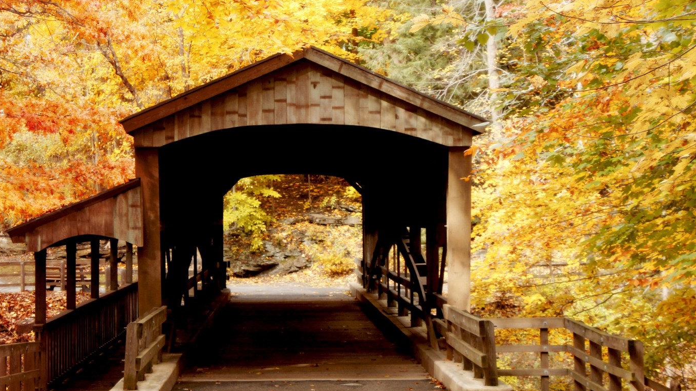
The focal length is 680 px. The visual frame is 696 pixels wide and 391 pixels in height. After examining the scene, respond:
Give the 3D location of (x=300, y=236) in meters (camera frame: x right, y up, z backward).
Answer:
(-1.83, -1.59, -26.40)

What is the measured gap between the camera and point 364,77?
868cm

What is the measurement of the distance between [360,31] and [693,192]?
81.6 feet

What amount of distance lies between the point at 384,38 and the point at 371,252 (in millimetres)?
11340

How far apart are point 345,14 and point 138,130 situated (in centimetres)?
2137

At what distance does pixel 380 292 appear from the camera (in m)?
15.9

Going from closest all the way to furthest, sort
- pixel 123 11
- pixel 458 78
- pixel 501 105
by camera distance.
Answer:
pixel 501 105
pixel 123 11
pixel 458 78

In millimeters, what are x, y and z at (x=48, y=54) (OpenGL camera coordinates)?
(-7098, 3347, -15892)

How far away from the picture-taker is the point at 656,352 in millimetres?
7869

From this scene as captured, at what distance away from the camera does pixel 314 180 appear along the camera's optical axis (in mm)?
30307

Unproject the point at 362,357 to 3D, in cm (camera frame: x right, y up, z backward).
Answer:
(22, -253, -1066)

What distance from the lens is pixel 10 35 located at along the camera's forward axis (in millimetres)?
13060

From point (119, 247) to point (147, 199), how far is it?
1728 cm

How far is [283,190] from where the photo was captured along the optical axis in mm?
29557

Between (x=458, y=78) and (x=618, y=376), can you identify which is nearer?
(x=618, y=376)

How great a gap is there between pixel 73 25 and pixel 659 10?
428 inches

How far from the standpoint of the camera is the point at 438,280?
10081 mm

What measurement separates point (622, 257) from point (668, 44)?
9.38 ft

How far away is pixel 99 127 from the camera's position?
12.7 m

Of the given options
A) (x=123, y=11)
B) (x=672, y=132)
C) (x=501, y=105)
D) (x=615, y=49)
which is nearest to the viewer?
(x=672, y=132)

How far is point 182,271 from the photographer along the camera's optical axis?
11.3 metres

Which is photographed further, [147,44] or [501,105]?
[147,44]
